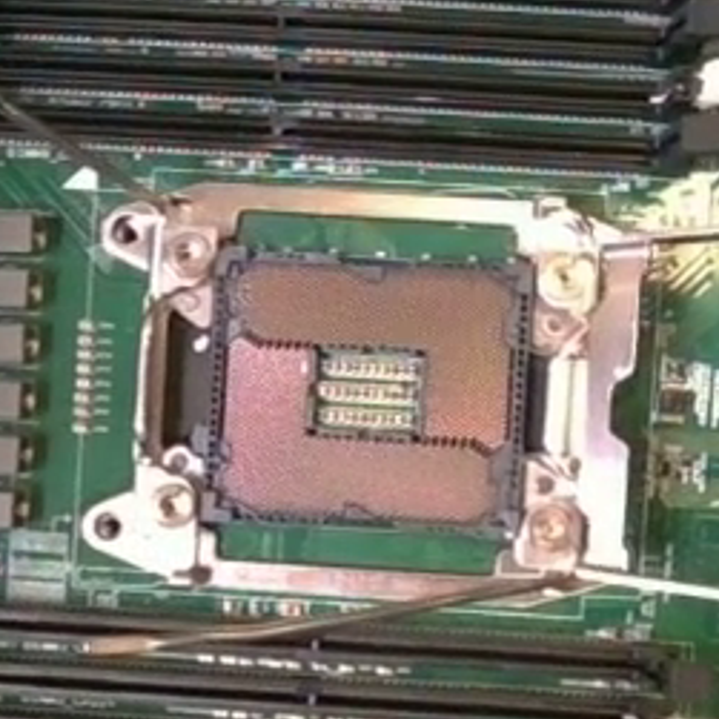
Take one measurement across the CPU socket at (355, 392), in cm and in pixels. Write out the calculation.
Physical span ≈ 8.6 cm
Edges: (141, 379), (610, 408)
Apparent span = √((610 − 141)² + (408 − 379)²) = 470 px
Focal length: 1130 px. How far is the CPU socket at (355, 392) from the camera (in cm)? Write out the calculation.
Distance from the camera = focal length × physical span / apparent span = 1130 × 8.6 / 470 = 20.7 cm
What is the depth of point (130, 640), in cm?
21.5
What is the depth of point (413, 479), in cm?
21.2
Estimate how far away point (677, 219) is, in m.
0.212
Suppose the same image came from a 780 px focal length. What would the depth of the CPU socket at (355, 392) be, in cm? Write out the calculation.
Distance from the camera = focal length × physical span / apparent span = 780 × 8.6 / 470 = 14.3 cm
